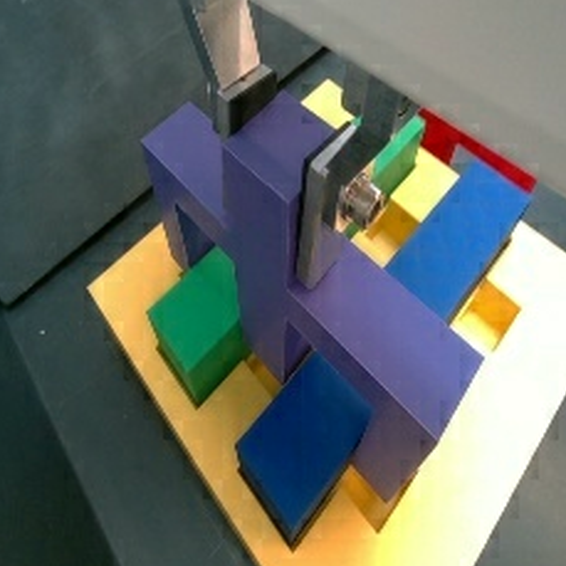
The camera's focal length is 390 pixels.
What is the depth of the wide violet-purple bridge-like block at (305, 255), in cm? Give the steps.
Actual size ≈ 15.5 cm
Endpoints: (180, 111), (447, 419)
Size in the image = √((447 − 180)² + (419 − 111)²) = 408 px
Depth = focal length × actual size / size in the image = 390 × 15.5 / 408 = 14.8 cm
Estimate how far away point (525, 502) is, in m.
0.23
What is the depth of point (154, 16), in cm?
33.7
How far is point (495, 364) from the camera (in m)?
0.21
